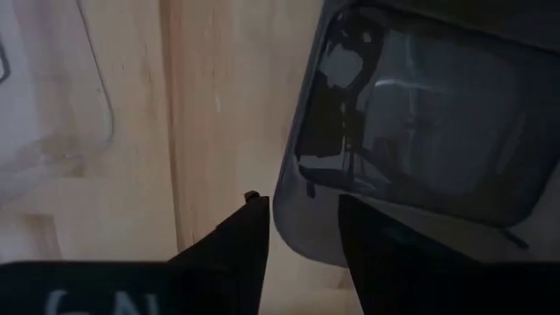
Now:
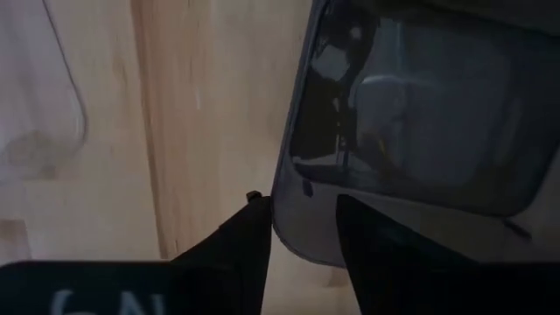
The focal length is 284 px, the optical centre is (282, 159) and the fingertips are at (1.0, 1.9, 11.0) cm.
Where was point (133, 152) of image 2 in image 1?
[156, 154]
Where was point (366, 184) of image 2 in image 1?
[371, 189]
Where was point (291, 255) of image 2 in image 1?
[299, 256]
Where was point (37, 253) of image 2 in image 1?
[64, 247]
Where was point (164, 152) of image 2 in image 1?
[184, 154]
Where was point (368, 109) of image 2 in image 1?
[378, 112]
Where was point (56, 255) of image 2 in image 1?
[81, 249]
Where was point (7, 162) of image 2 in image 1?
[39, 160]
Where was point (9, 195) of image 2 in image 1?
[40, 192]
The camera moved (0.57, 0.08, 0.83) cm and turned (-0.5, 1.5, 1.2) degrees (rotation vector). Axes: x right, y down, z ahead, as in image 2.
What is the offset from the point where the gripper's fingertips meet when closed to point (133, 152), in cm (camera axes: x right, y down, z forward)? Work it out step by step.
Match in image 1: (156, 154)
Lens distortion: small
With the camera's turn undone = (156, 154) rotated by (0.5, -1.5, -1.2) degrees = (147, 154)
Parallax in x = 147 - 133 = 14 px
Pixels from centre = 147 - 282 = -135 px
Depth = (focal length * move right - pixels from centre * move ahead) / parallax = (284 * 0.57 - (-135) * 0.83) / 14 = (161.88 - (-112.05)) / 14 = 273.93 / 14 = 19.6 cm
Right of the camera = (x - centre x) * depth / focal length = (133 - 282) * 19.6 / 284 = -10.3 cm
Down from the camera = (y - centre y) * depth / focal length = (152 - 159) * 19.6 / 284 = -0.5 cm
Offset = (right, down, depth) - fingertips = (-10.3, -0.5, 19.6) - (1.0, 1.9, 11.0) = (-11.3, -2.4, 8.6) cm
If I closed now, would that point be between the fingertips? no
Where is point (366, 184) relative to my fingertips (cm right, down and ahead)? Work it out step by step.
Match in image 1: (371, 189)
Lens distortion: small
With the camera's turn undone = (371, 189) rotated by (0.5, -1.5, -1.2) degrees = (363, 184)
Parallax in x = 363 - 366 = -3 px, too small to triangulate
Depth by eye ~ 19.3 cm
Right of the camera = (x - centre x) * depth / focal length = (366 - 282) * 19.3 / 284 = 5.7 cm
Down from the camera = (y - centre y) * depth / focal length = (184 - 159) * 19.3 / 284 = 1.7 cm
Offset = (right, down, depth) - fingertips = (5.7, 1.7, 19.3) - (1.0, 1.9, 11.0) = (4.7, -0.2, 8.3) cm
If I closed now, would that point be between the fingertips? no
